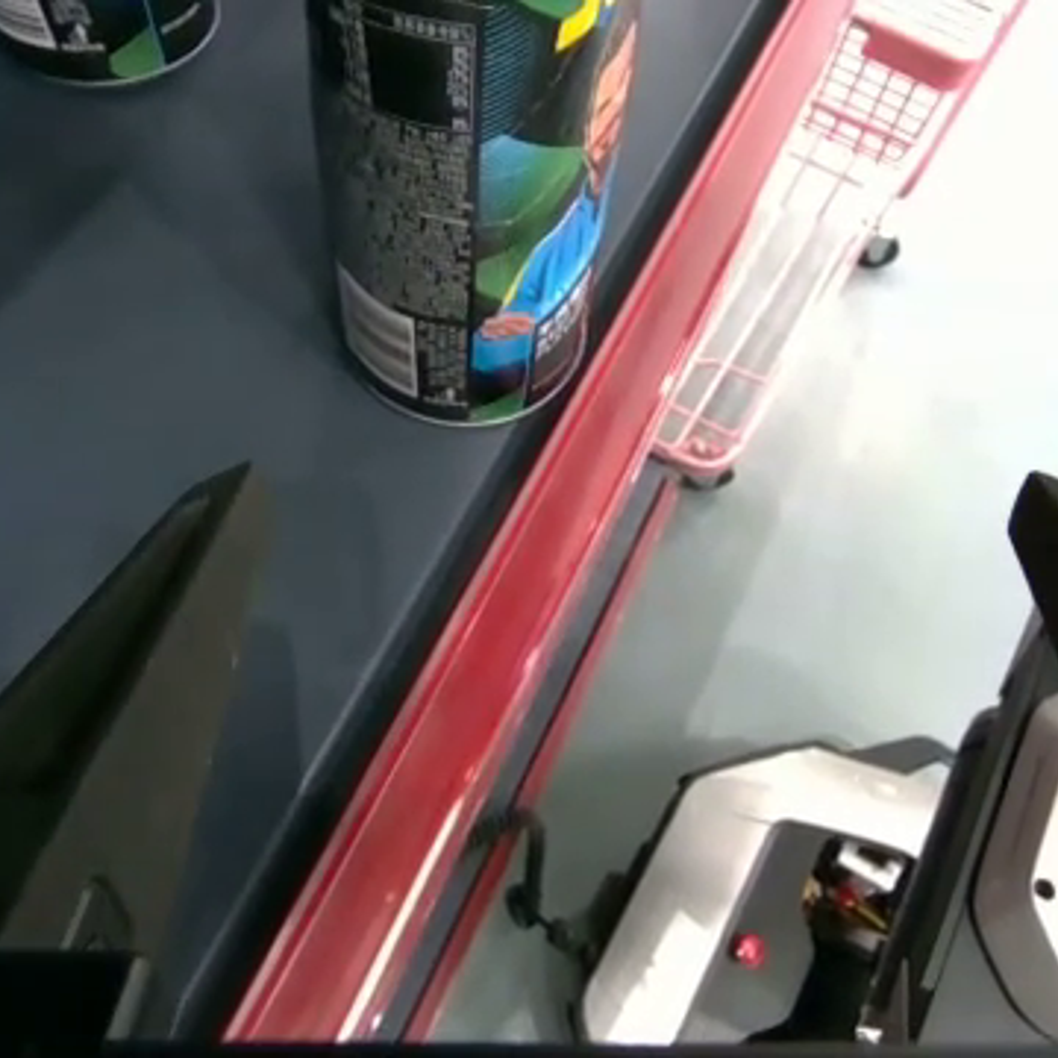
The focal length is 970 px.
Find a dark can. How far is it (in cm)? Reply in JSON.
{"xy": [474, 89], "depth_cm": 16.7}
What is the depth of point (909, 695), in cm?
122.1
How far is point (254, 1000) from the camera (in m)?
0.197
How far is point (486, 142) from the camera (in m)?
0.178
